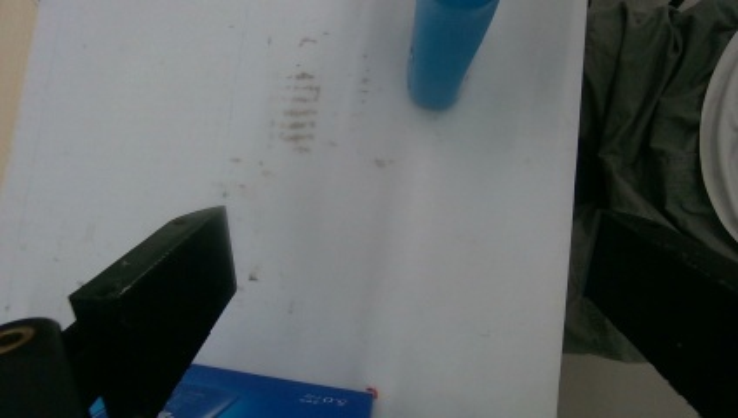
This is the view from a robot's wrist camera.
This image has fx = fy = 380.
Depth-wise, which is further back, point (709,183) or point (442,25)?

Point (709,183) is the farther one.

in the picture how much farther away point (23,105) is than the bottle at (446,47)
Round it.

by 12 cm

What's the camera depth reading for point (592,105)? Round it.

Looks like 44 cm.

What's the z-distance of point (126,68) from the camera? Round it.

It's roughly 35 cm from the lens.

Is the camera closer to point (578,209) than to point (221,202)?

no

